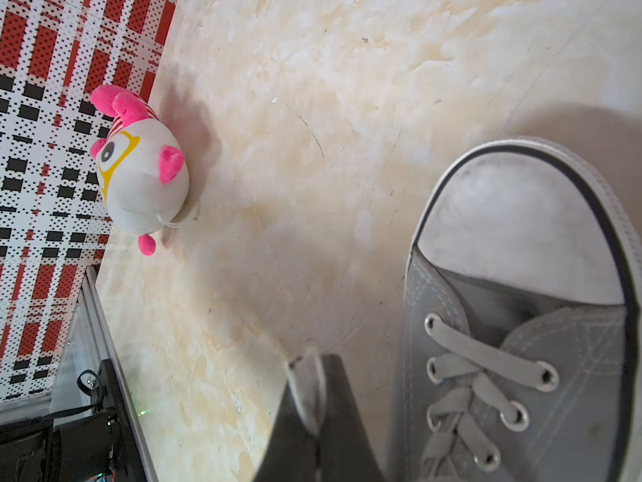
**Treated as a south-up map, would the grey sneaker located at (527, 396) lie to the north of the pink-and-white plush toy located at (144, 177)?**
Yes

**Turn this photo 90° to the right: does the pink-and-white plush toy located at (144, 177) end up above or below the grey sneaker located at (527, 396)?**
Above

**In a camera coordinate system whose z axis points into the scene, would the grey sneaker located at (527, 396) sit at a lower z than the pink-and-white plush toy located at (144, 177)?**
Yes

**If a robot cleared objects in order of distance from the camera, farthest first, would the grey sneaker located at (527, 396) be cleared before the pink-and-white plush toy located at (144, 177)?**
No

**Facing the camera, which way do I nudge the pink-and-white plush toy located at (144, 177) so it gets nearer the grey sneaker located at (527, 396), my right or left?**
Left

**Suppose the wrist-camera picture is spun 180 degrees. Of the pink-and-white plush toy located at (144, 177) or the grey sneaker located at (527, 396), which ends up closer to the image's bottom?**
The pink-and-white plush toy

